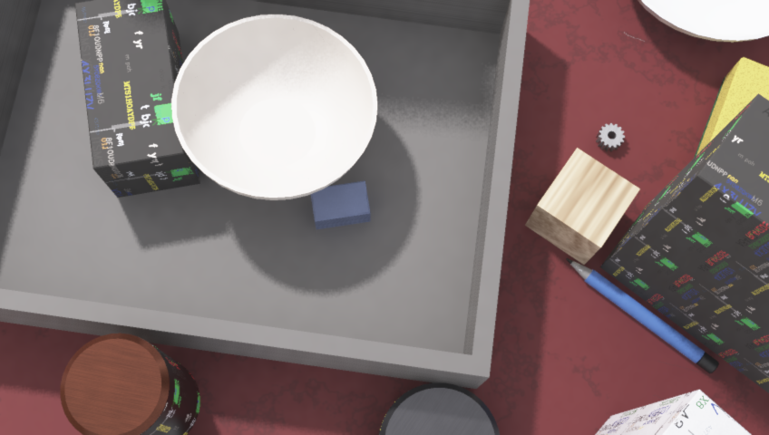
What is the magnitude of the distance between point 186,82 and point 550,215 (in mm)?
279

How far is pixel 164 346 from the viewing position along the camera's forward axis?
27.68 inches

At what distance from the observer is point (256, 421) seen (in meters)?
0.690

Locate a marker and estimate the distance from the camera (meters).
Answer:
[647,318], 0.706 meters

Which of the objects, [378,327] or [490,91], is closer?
[378,327]

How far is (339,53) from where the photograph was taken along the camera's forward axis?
2.313 feet

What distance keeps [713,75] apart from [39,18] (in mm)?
549

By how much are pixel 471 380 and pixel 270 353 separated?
141 millimetres

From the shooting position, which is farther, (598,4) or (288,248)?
(598,4)

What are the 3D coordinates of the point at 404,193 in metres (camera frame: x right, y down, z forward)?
(0.016, -0.019, 0.737)

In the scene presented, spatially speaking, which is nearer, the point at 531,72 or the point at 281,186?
the point at 281,186

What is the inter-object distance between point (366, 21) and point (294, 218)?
0.177 m

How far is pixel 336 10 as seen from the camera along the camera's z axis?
0.775m

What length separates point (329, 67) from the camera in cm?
71.7

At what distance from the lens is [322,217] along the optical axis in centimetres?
70.4

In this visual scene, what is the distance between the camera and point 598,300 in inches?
28.34

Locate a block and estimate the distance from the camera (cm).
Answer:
[341, 205], 70.7 cm

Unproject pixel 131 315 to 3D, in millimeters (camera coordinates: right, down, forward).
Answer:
(-168, 66, 634)

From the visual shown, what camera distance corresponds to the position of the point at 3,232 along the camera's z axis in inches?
28.40
